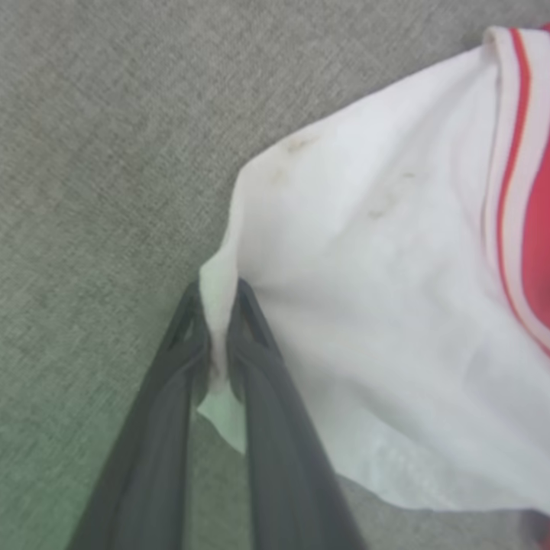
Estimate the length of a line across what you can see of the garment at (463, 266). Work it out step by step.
Actual span ≈ 12.6 cm
Edge pixels: (463, 53), (463, 509)
Span in the image = 509 - 53 = 456 px
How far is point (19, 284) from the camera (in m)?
0.089
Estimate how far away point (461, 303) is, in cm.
9.9
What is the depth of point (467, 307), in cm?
10.0
